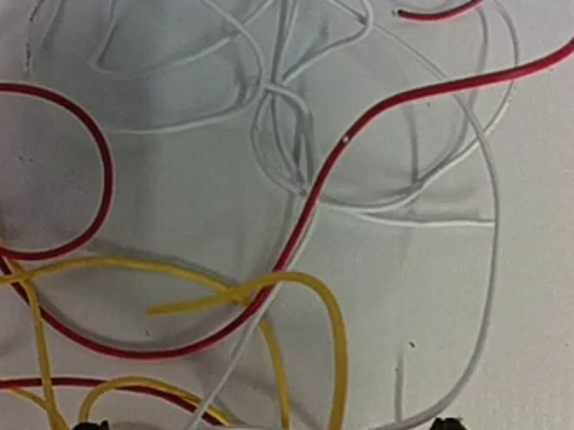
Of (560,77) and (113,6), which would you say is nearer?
(113,6)

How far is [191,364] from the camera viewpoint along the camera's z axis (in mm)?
141

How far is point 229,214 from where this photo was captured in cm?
14.8

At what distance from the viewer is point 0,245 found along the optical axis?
5.39 inches

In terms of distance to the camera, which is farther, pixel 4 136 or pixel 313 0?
pixel 313 0

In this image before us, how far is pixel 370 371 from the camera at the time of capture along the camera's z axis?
148 millimetres

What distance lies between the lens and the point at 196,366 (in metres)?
0.141

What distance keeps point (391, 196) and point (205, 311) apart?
57mm

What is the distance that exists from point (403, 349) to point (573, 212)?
0.224 ft

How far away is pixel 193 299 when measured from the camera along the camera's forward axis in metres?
0.144

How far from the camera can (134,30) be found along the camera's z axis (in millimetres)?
152

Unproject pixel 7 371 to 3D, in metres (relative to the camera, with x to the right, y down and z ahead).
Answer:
(-0.068, 0.040, 0.133)

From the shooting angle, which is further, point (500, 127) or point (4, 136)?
point (500, 127)

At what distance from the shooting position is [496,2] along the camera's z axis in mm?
172

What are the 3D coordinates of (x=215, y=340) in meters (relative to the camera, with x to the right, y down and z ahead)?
(-0.017, 0.031, 0.143)

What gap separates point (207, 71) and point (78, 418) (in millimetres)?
96

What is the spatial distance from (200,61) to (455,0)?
0.269 feet

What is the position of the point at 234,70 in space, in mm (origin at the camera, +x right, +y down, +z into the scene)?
(-14, -39, 155)

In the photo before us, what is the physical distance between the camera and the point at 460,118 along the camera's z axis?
164 millimetres

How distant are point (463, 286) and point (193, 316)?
0.237 feet

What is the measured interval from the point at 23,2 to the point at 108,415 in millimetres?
114
